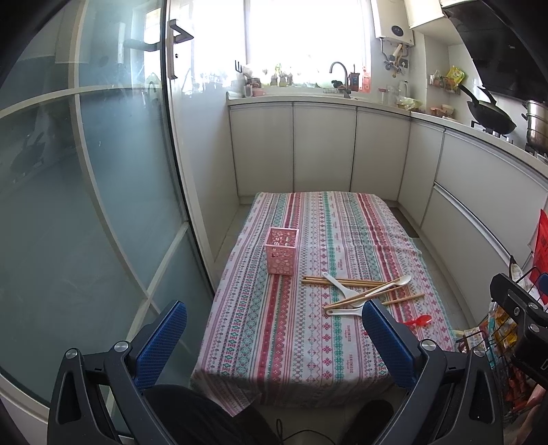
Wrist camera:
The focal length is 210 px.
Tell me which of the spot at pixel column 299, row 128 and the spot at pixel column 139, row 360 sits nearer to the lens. The spot at pixel column 139, row 360.
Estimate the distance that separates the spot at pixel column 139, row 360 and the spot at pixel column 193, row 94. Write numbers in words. Thirty-seven inches.
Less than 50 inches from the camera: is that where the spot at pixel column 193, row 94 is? Yes.
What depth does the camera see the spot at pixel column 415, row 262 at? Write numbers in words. Twenty-two inches.
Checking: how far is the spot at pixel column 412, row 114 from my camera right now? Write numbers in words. Thirty-eight inches.
